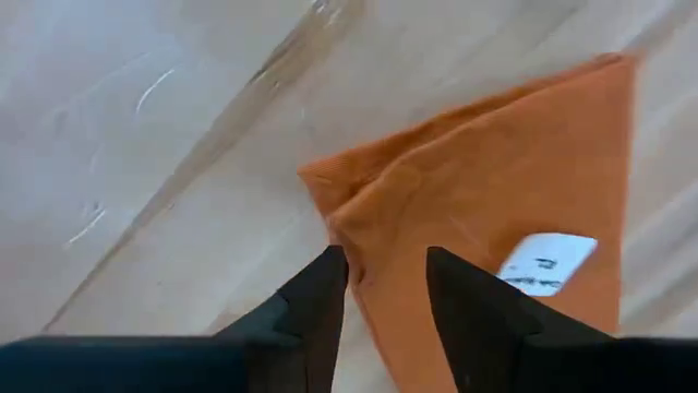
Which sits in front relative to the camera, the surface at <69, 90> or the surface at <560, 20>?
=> the surface at <69, 90>
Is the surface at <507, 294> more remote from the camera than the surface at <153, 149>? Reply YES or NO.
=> NO
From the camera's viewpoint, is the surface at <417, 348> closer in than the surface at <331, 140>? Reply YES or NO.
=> NO
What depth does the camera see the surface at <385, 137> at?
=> 11.9cm
